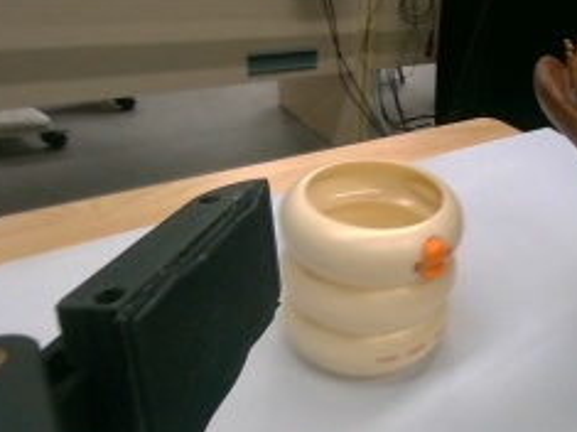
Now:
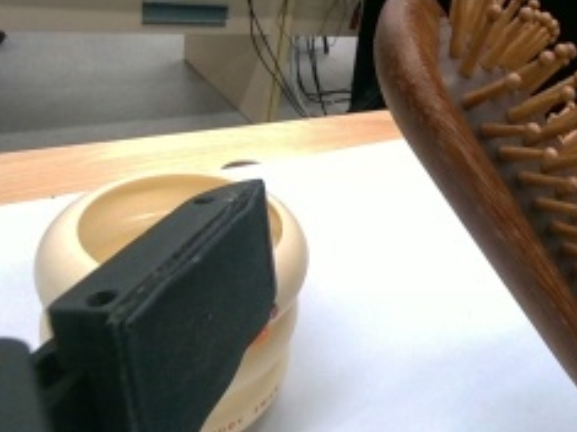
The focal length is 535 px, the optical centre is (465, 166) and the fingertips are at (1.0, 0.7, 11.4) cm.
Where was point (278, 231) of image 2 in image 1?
[437, 200]
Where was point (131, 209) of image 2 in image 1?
[329, 190]
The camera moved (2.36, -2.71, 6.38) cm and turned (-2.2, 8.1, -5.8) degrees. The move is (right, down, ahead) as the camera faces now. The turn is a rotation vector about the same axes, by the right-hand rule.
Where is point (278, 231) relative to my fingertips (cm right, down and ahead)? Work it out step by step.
Match in image 1: (437, 200)
Lens distortion: small
Corrected for the turn = (437, 200) rotated by (2.2, -8.1, 5.8) degrees = (358, 173)
Parallax in x = 358 - 278 = 80 px
Pixels from centre = 358 - 465 = -107 px
Depth = (focal length × move right - pixels from centre × move ahead) / parallax = (535 × 2.36 - (-107) × 6.38) / 80 = (1262.6 - (-682.66)) / 80 = 1945.26 / 80 = 24.3 cm
Right of the camera = (x - centre x) × depth / focal length = (278 - 465) × 24.3 / 535 = -8.5 cm
Down from the camera = (y - centre y) × depth / focal length = (231 - 166) × 24.3 / 535 = 3.0 cm
From the fingertips = (right, down, depth) - fingertips = (-8.5, 3.0, 24.3) - (1.0, 0.7, 11.4) = (-9.5, 2.3, 12.9) cm
Would the fingertips close on that exact spot? no
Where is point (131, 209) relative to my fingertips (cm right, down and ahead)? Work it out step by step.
Match in image 1: (329, 190)
Lens distortion: small
Corrected for the turn = (329, 190) rotated by (2.2, -8.1, 5.8) degrees = (244, 152)
Parallax in x = 244 - 131 = 113 px
Pixels from centre = 244 - 465 = -221 px
Depth = (focal length × move right - pixels from centre × move ahead) / parallax = (535 × 2.36 - (-221) × 6.38) / 113 = (1262.6 - (-1409.98)) / 113 = 2672.58 / 113 = 23.7 cm
Right of the camera ≈ -15.0 cm
Down from the camera ≈ 1.9 cm
From the fingertips = (right, down, depth) - fingertips = (-15.0, 1.9, 23.7) - (1.0, 0.7, 11.4) = (-16.0, 1.2, 12.3) cm
Would the fingertips close on that exact spot? no
